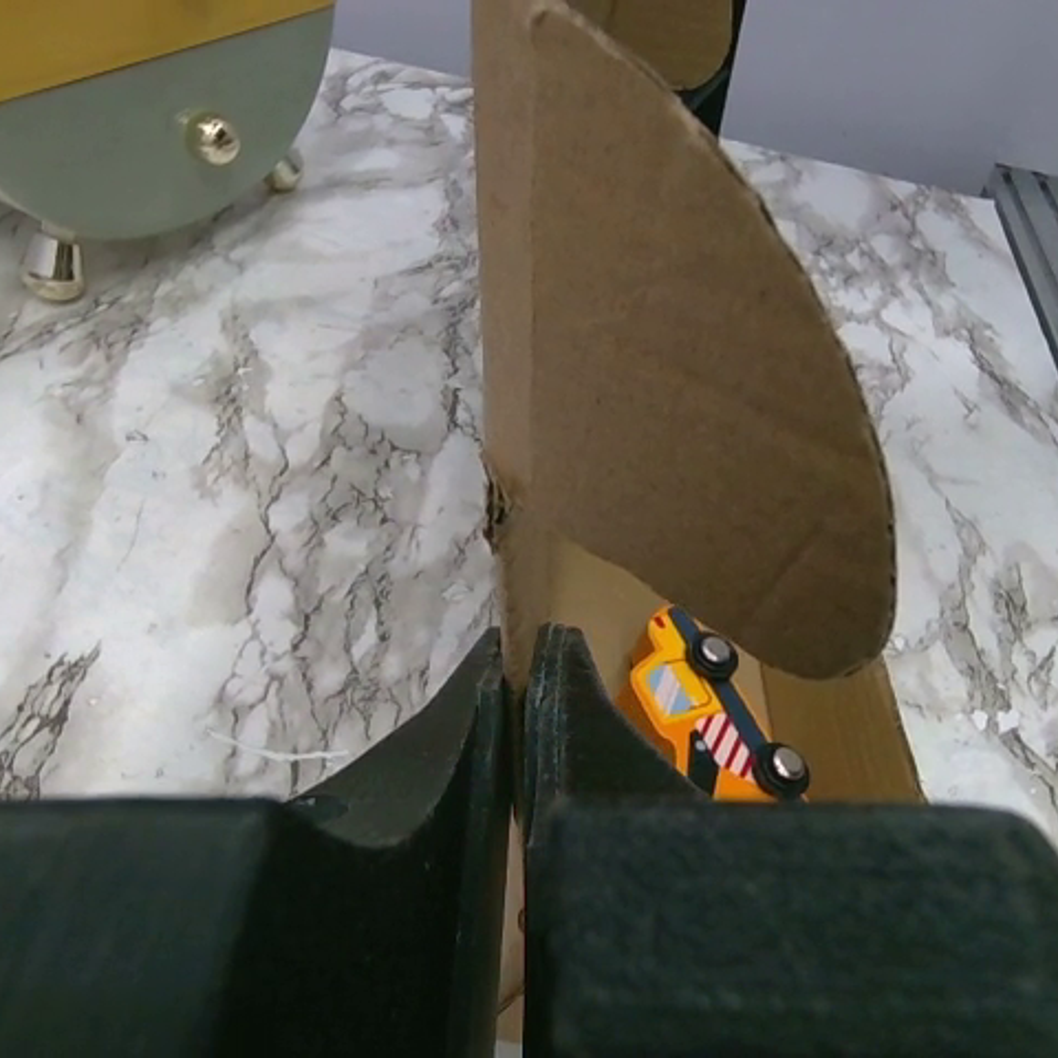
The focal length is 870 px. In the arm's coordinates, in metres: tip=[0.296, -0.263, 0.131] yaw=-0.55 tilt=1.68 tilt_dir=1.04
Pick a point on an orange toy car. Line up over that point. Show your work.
Orange toy car: pixel (682, 695)
Spot straight below the gripper: (528, 647)
Gap right in the picture ≈ 0.052 m
Gap up in the picture ≈ 0.058 m (as if seen from straight overhead; perspective puts the point's pixel below the landing spot)
Picture right, in the arm's axes = (cos(yaw), sin(yaw)) = (cos(-0.55), sin(-0.55)) = (0.853, -0.523)
Picture up, in the arm's axes = (-sin(yaw), cos(yaw)) = (0.523, 0.853)
Move = gap right × picture right + gap up × picture up = 0.052 × (0.853, -0.523) + 0.058 × (0.523, 0.853) = (0.075, 0.022) m
Goal = tip + move = (0.296, -0.263) + (0.075, 0.022) = (0.371, -0.241) m
Length of the move = √(0.075² + 0.022²) = 0.078 m
Already lined up (within 0.02 m)? 0.078 ≥ 0.02, so no
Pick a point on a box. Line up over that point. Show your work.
Box: pixel (682, 450)
Spot straight below the gripper: (528, 647)
Gap right in the picture ≈ 0.014 m
Gap up in the picture ≈ -0.014 m (as if seen from straight overhead; perspective puts the point's pixel above the landing spot)
Picture right, in the arm's axes = (cos(yaw), sin(yaw)) = (cos(-0.55), sin(-0.55)) = (0.853, -0.523)
Picture up, in the arm's axes = (-sin(yaw), cos(yaw)) = (0.523, 0.853)
Move = gap right × picture right + gap up × picture up = 0.014 × (0.853, -0.523) + (-0.014) × (0.523, 0.853) = (0.005, -0.019) m
Goal = tip + move = (0.296, -0.263) + (0.005, -0.019) = (0.301, -0.282) m
Length of the move = √(0.005² + (-0.019)²) = 0.01965 m
Already lined up (within 0.02 m)? 0.01965 < 0.02, so yes
